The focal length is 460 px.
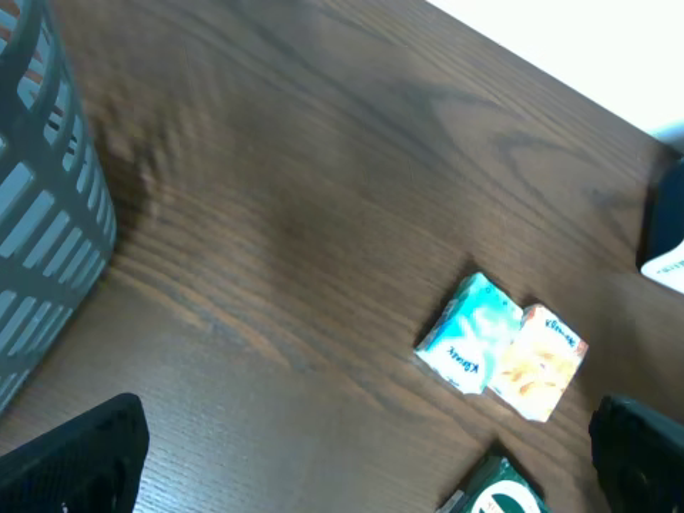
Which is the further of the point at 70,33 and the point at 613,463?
the point at 70,33

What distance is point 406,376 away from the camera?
0.343 metres

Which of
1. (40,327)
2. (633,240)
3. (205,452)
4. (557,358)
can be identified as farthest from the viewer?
(633,240)

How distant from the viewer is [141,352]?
1.017 ft

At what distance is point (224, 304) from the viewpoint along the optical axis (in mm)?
328

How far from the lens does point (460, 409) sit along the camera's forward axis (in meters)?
0.345

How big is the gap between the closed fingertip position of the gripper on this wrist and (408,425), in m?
0.259

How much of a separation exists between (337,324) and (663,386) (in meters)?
0.296

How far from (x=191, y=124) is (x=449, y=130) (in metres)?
0.214

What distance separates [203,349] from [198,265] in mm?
59

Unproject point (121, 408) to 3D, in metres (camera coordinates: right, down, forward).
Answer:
(-0.043, 0.030, 0.092)

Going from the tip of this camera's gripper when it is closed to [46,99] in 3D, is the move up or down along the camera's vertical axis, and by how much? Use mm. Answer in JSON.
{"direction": "up", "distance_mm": 97}

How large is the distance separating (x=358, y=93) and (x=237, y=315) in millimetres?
210

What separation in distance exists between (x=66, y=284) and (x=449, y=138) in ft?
1.009

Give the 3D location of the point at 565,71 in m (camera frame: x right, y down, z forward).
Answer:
(0.216, -0.179, 0.436)

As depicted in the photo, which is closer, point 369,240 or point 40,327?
point 40,327

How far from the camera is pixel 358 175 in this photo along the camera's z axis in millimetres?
374

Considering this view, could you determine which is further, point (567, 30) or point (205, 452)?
point (567, 30)

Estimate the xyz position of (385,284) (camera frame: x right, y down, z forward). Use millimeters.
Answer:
(34, 21, 357)

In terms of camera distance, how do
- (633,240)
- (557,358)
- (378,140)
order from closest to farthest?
(557,358) < (378,140) < (633,240)

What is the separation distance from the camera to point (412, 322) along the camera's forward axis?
0.354m

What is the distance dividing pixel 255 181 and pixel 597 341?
31.4 cm

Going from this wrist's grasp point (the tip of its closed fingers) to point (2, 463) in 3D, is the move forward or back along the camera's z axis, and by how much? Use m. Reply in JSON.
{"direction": "back", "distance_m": 0.025}

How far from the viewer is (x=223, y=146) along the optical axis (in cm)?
35.6

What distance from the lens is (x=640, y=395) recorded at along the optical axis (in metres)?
0.381

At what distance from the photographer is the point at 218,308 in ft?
1.073

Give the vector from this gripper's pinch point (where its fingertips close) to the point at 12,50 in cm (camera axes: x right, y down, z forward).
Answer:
(-11.2, -10.1, 6.1)
